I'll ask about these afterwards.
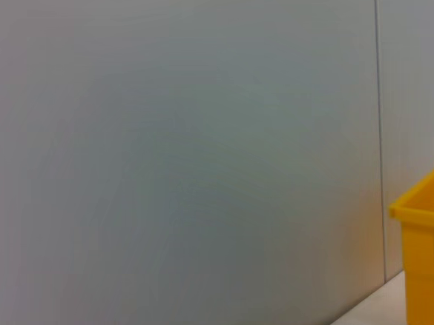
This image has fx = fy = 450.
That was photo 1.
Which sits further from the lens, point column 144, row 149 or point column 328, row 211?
point column 328, row 211
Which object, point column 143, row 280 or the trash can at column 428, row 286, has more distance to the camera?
trash can at column 428, row 286
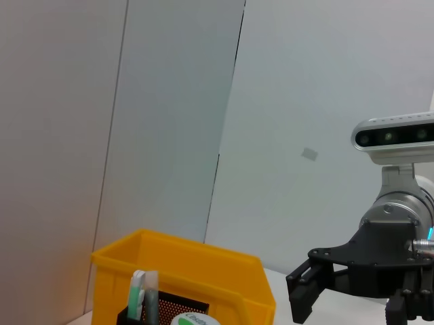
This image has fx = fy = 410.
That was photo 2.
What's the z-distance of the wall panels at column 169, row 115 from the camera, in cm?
69.7
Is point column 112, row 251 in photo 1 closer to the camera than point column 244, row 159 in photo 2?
yes
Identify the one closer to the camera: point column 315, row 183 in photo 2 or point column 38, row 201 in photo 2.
point column 38, row 201 in photo 2
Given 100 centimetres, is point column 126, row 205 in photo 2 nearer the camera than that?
yes
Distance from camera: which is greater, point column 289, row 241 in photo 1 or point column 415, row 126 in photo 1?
point column 415, row 126 in photo 1
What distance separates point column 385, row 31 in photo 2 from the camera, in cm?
82.3
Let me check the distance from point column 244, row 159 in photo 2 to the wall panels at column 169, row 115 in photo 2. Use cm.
28.8
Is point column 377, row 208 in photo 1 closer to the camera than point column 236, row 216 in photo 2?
yes
